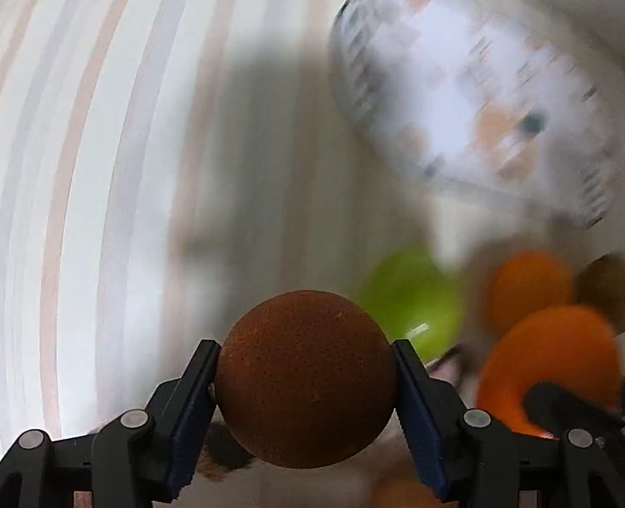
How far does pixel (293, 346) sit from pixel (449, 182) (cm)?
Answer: around 16.5 cm
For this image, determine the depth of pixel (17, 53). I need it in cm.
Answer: around 16.6 cm
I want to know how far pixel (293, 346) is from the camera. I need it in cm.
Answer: around 9.0 cm
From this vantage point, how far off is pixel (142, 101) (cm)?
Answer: around 18.7 cm
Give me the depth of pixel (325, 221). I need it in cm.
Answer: around 20.7 cm
